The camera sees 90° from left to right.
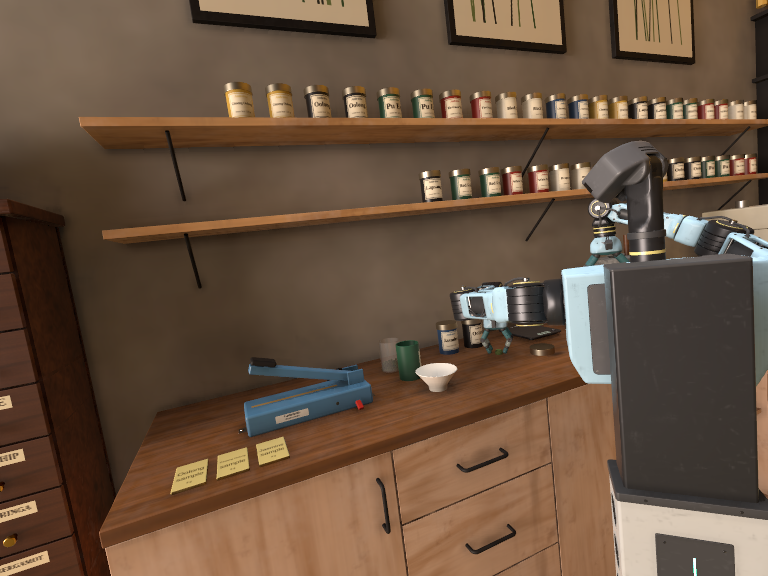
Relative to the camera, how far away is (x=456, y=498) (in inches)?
40.51

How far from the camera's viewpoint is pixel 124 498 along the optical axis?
32.37 inches

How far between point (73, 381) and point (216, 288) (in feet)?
1.570

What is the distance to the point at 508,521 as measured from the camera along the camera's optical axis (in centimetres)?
110.1

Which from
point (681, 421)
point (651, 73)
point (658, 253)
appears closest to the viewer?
point (681, 421)

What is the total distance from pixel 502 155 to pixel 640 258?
46.11 inches

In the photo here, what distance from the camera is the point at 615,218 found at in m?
1.122

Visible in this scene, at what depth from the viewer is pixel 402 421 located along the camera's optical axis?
1014 mm

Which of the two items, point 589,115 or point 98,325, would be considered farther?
point 589,115

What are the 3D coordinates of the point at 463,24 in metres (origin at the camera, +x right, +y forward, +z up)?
(0.341, 1.652, 1.130)

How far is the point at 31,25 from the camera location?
1.140 metres

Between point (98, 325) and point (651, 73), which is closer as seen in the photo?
point (98, 325)

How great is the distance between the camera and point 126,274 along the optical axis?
4.144 feet

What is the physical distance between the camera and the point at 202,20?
1286 mm

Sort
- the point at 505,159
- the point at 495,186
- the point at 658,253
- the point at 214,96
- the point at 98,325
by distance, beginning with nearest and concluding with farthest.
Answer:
the point at 658,253
the point at 98,325
the point at 214,96
the point at 495,186
the point at 505,159

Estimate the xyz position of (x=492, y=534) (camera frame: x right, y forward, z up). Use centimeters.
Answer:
(30.5, 108.1, -69.2)

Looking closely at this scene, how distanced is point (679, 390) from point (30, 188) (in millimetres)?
1698

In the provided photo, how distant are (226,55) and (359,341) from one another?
114.6cm

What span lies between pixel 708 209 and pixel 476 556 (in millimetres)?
2528

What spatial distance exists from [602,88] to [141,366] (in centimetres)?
245.4

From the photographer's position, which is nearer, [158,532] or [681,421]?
[681,421]

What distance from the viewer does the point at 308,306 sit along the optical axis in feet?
4.899

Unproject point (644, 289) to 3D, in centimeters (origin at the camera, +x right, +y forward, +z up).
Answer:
(42.1, 62.3, -0.2)
